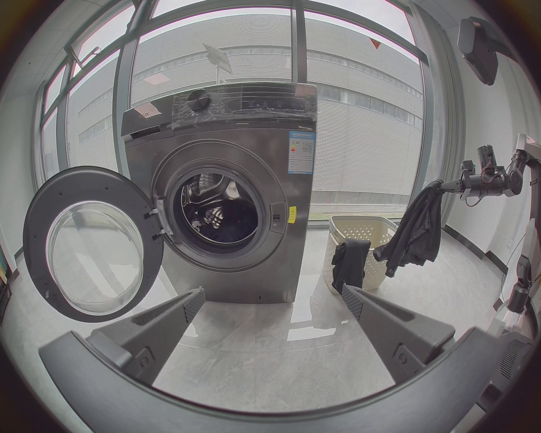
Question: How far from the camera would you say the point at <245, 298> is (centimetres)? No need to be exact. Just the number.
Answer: 60

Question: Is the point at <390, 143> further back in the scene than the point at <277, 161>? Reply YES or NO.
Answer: YES.

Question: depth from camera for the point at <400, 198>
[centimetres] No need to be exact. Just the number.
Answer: 132

